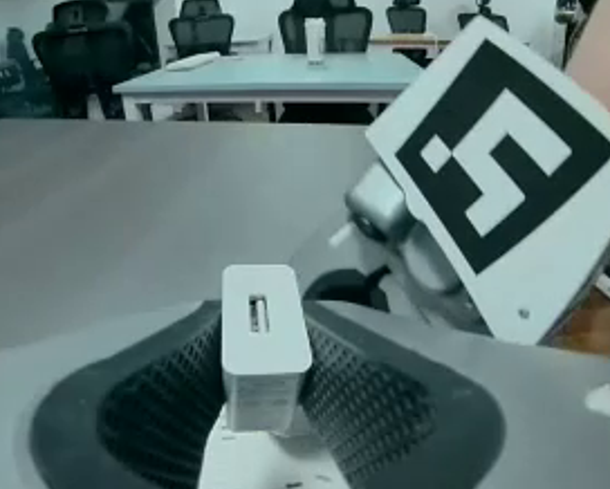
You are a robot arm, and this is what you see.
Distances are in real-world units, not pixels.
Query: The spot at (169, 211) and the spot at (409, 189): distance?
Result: About 13.1 in
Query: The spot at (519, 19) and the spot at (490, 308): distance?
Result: About 171.2 in
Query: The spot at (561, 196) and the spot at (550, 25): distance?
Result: About 178.7 in
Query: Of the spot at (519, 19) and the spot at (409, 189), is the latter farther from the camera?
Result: No
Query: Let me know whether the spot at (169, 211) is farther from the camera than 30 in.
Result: No
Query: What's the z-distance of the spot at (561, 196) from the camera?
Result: About 3.3 in
